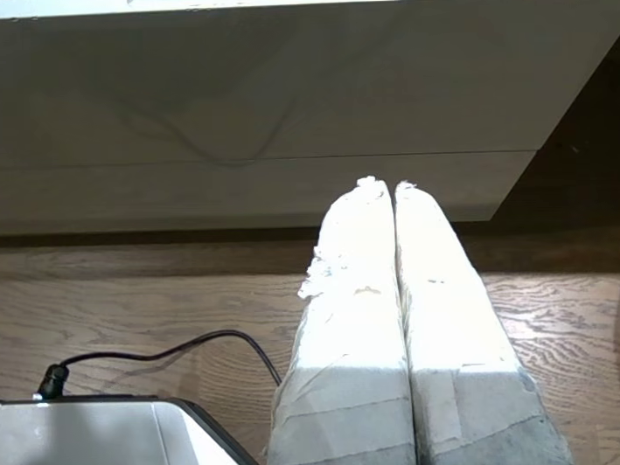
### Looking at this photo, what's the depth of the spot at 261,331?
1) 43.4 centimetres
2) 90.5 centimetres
2)

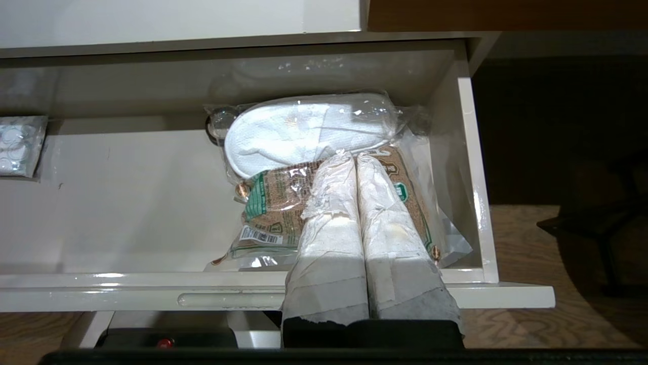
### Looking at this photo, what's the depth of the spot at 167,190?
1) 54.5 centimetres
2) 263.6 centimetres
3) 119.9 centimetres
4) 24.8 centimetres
1)

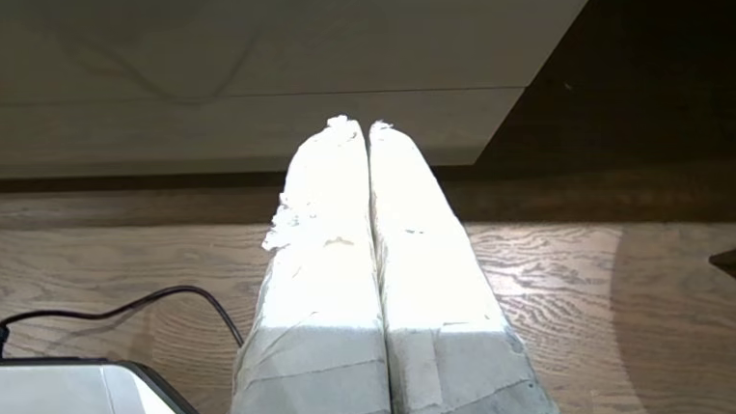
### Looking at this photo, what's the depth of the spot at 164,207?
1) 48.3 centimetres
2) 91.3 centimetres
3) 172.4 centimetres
2)

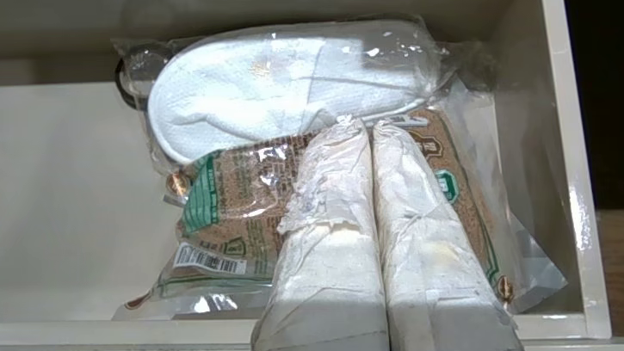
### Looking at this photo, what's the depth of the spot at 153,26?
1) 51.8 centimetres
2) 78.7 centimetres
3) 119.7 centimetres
1)

